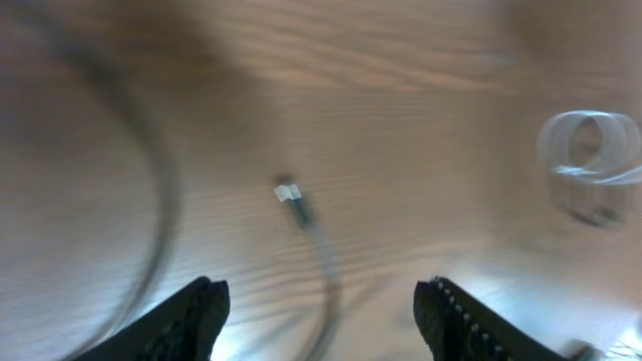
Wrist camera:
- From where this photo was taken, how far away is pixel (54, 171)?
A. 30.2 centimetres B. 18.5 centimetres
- B.
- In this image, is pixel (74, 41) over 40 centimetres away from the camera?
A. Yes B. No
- B.
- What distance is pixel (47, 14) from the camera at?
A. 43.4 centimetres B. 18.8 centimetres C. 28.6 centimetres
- B.
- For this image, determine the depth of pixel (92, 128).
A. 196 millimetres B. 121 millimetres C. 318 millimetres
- A.
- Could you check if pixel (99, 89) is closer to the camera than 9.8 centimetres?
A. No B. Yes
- A.
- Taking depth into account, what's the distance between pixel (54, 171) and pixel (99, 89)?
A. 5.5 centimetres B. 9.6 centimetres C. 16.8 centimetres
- A.
